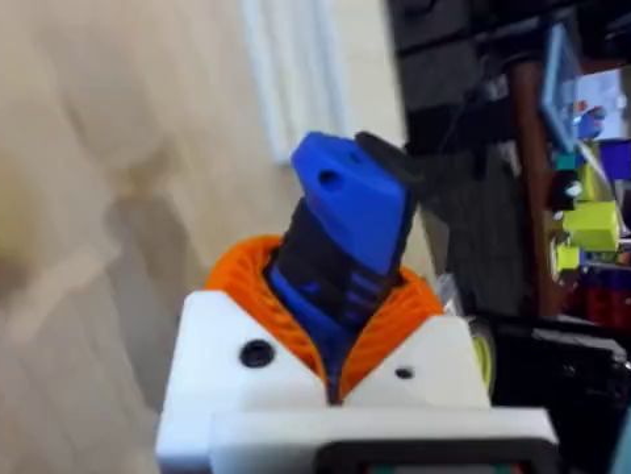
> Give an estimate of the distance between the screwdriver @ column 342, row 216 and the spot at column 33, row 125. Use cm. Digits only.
18.4
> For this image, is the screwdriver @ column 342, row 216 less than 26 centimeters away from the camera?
Yes.
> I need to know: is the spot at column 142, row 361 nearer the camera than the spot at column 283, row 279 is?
No.
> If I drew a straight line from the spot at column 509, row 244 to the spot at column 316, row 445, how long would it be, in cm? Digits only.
331.9
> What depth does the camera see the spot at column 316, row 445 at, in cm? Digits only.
11.7
